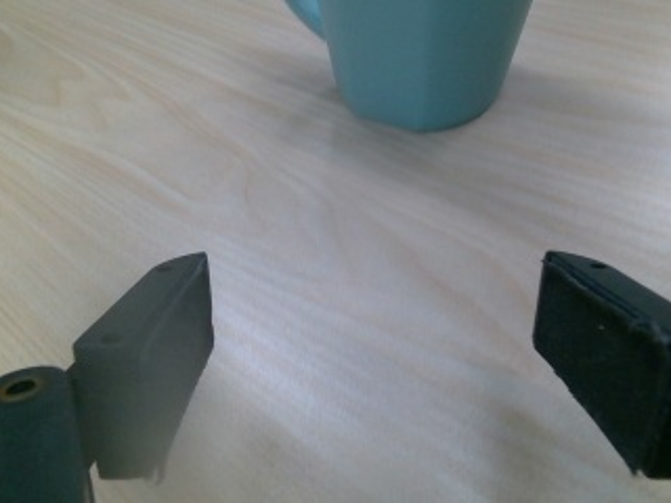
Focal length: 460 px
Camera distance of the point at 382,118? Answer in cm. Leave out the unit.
18.6
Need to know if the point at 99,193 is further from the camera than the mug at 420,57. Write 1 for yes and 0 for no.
1
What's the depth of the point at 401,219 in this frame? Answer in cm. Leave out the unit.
15.9
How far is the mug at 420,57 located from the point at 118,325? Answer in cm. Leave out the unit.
13.2
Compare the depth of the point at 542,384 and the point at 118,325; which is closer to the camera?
point at 118,325
